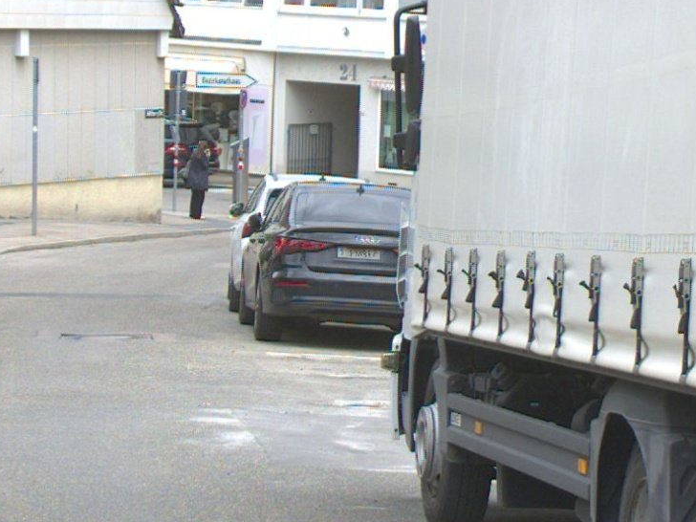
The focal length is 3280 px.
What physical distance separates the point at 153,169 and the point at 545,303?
51464 mm

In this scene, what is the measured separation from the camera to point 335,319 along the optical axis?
28610 mm

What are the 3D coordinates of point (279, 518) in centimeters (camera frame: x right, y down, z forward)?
(-30, 112, 1436)

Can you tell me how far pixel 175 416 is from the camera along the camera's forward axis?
19.9 meters

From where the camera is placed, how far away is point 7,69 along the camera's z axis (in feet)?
193

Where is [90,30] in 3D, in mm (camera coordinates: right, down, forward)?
(-4789, -4268, 60755)

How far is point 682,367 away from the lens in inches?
368

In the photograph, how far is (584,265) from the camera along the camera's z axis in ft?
35.1

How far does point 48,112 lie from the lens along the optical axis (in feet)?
196

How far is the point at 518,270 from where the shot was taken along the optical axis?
39.1 ft

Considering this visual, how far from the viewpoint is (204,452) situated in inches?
688

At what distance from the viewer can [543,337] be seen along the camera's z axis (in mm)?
11559

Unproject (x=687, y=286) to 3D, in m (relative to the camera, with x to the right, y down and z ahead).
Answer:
(0.94, 0.07, 9.11)

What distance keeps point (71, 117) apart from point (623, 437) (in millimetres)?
50440
